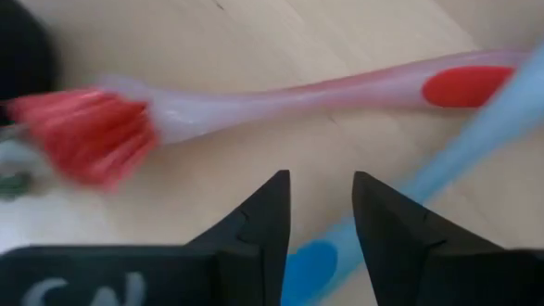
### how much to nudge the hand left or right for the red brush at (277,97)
19 millimeters left

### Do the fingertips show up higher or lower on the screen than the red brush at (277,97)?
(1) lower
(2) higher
1

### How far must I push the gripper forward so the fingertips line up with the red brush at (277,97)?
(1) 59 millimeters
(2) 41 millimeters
2

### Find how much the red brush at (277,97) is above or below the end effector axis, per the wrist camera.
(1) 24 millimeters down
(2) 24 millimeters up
2

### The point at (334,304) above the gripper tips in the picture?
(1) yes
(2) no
2

